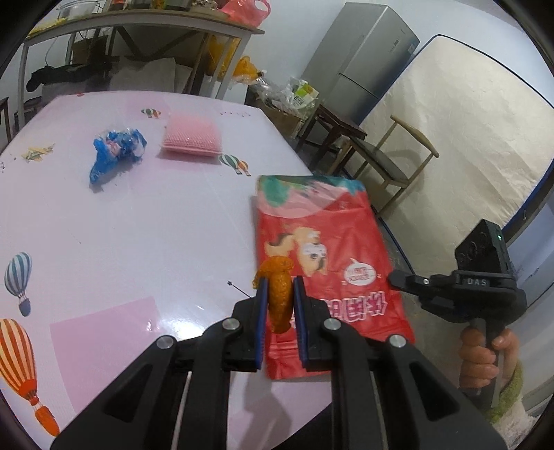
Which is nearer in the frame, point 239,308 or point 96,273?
point 239,308

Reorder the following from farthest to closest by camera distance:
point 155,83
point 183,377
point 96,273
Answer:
point 155,83 > point 96,273 > point 183,377

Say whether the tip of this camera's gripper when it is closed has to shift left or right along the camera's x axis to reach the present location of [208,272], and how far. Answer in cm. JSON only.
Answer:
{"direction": "left", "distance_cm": 5.8}

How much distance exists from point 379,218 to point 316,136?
851mm

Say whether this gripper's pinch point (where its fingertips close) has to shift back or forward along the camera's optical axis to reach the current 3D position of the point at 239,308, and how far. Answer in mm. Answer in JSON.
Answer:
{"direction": "back", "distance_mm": 35}

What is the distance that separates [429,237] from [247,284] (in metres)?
1.461

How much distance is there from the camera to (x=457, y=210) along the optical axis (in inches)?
39.91

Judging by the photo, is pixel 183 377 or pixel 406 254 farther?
pixel 406 254

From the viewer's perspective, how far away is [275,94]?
1.354 m

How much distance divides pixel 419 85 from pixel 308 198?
1871 millimetres

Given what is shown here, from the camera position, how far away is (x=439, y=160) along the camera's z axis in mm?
1110

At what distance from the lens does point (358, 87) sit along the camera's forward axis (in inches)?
58.08

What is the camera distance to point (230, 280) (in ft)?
0.582

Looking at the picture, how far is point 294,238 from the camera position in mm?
206

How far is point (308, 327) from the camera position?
0.267 feet

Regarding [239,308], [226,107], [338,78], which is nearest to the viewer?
[239,308]

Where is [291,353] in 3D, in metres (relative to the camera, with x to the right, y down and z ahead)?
(0.011, 0.094, 0.147)

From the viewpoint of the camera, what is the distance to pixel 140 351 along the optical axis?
0.354 ft

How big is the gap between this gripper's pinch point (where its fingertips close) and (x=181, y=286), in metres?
0.080

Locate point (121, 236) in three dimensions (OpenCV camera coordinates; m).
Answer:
(-0.138, 0.003, 0.153)

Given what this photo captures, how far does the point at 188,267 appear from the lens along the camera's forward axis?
0.553ft

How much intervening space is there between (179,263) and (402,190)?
1463 mm

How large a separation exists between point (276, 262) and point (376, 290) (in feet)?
0.379

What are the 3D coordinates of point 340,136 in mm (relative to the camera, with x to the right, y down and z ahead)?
(429, -651, 1292)

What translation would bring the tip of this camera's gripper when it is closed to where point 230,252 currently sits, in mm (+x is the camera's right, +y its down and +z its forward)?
(-43, -16, 66)

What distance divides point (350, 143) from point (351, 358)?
1342 millimetres

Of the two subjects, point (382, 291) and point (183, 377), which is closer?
point (183, 377)
